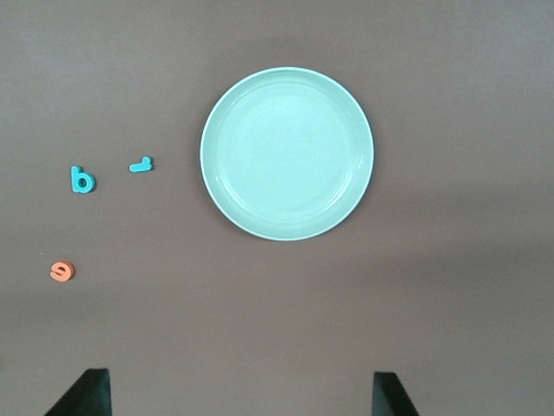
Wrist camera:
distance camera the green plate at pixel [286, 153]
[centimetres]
53.3

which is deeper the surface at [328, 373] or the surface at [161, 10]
surface at [328, 373]

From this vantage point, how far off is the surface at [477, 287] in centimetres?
56.8

